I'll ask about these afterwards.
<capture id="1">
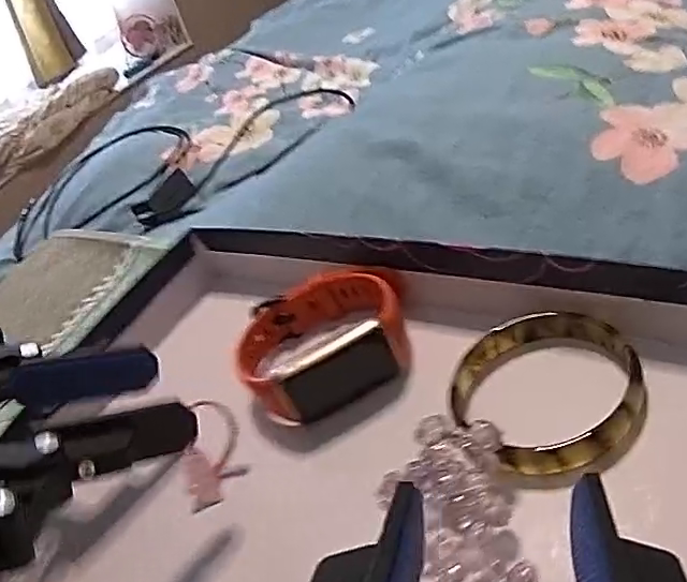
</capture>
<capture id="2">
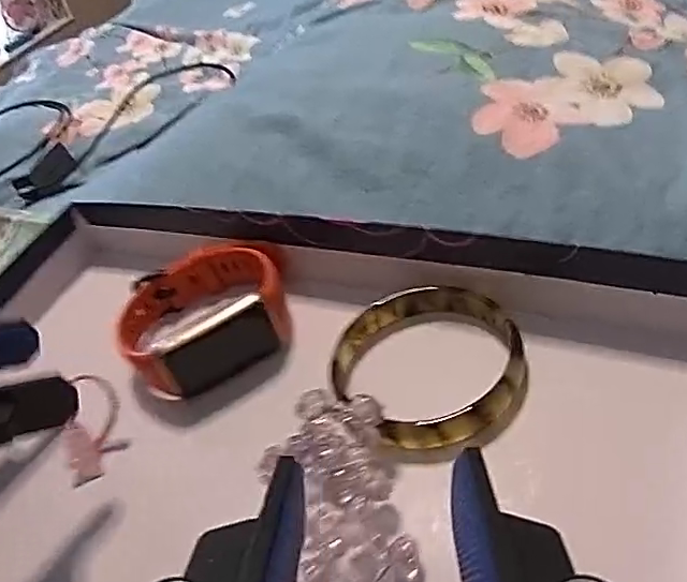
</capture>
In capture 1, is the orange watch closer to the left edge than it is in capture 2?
No
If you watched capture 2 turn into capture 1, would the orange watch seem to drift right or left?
Right
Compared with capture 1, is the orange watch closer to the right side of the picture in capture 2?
No
